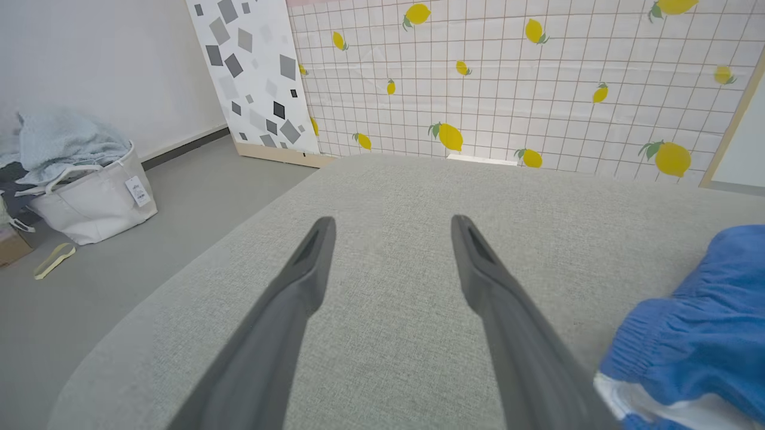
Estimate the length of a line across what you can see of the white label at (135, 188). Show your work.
Physical size ≈ 10.8 cm
Edges: (129, 178), (145, 204)
Size in pixels = √((145 - 129)² + (204 - 178)²) = 31 px
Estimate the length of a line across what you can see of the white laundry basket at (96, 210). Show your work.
Physical size ≈ 26.9 cm
Edges: (77, 166), (108, 237)
Size in pixels = √((108 - 77)² + (237 - 166)²) = 77 px
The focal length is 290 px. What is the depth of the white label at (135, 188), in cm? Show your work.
Distance from the camera = focal length · physical size / size in pixels = 290 · 10.8 / 31 = 101.0 cm
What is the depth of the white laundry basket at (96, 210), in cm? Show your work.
Distance from the camera = focal length · physical size / size in pixels = 290 · 26.9 / 77 = 101.3 cm
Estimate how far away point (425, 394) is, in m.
0.189
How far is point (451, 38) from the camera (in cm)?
83.0
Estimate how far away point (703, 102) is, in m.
0.648
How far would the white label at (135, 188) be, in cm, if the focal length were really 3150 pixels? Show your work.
Distance from the camera = focal length · physical size / size in pixels = 3150 · 10.8 / 31 = 1097.4 cm
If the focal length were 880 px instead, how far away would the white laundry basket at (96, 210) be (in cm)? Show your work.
Distance from the camera = focal length · physical size / size in pixels = 880 · 26.9 / 77 = 307.4 cm
